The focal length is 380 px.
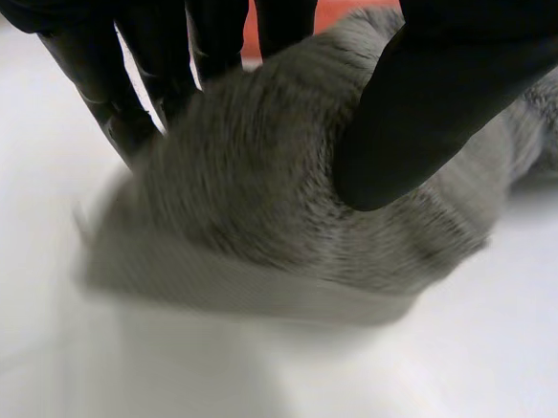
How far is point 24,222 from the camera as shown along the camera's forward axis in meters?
0.26

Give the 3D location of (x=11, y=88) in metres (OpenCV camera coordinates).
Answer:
(-0.284, -0.128, 0.392)

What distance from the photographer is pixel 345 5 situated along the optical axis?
12.89 inches

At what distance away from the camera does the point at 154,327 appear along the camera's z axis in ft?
0.65

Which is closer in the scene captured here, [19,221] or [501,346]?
[501,346]

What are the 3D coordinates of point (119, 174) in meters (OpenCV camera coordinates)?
(-0.119, -0.026, 0.278)

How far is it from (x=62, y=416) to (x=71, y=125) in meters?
0.25

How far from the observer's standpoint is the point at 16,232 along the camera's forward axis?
0.26m

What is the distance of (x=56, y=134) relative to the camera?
0.33 metres

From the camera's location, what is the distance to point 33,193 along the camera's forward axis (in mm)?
281

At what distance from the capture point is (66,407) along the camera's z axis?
0.18 metres

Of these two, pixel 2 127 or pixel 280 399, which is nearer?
pixel 280 399

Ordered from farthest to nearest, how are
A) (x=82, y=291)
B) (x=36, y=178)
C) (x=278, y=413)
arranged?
1. (x=36, y=178)
2. (x=82, y=291)
3. (x=278, y=413)

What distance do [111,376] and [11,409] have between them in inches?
2.00

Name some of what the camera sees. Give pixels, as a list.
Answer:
- grey cloth (280, 207)

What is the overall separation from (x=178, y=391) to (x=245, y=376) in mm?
33

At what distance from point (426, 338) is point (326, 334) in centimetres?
4.8

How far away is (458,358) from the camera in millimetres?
174
